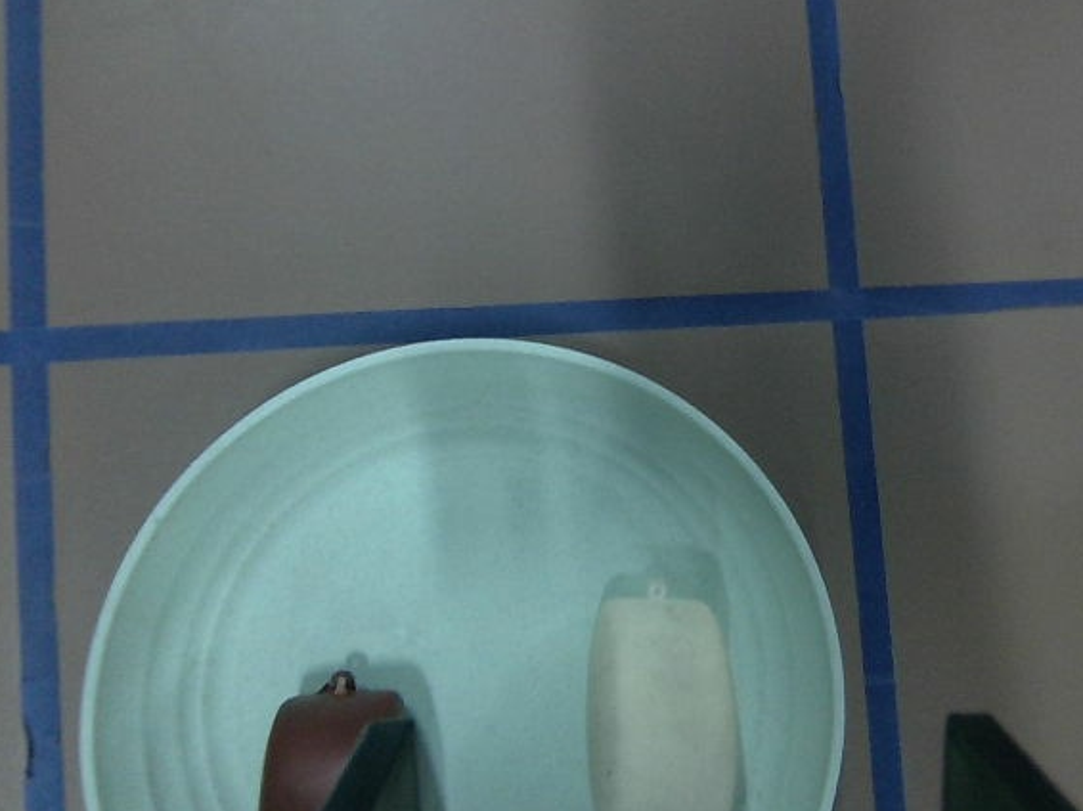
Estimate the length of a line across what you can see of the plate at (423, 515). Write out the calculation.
Physical size: about 19.0 cm
Edge pixels: (104, 609), (829, 609)
Size in pixels = 829 - 104 = 725 px
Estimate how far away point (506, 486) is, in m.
0.261
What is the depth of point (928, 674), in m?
0.277
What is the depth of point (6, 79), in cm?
25.3
